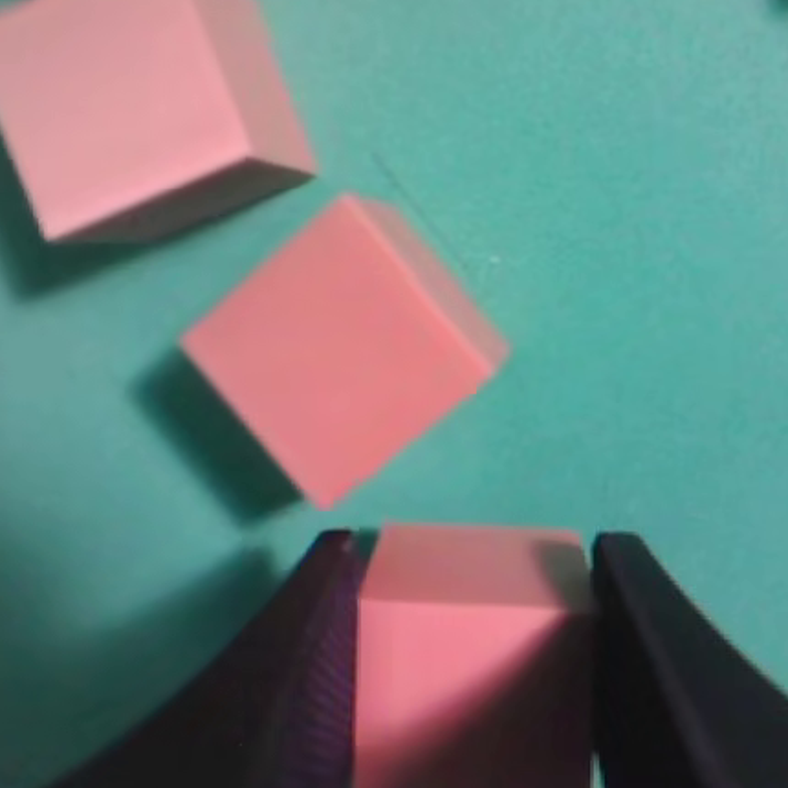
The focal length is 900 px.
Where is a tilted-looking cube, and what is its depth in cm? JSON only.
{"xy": [473, 612], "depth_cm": 10.4}
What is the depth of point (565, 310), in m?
0.15
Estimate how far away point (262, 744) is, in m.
0.07
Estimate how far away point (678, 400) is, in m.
0.15
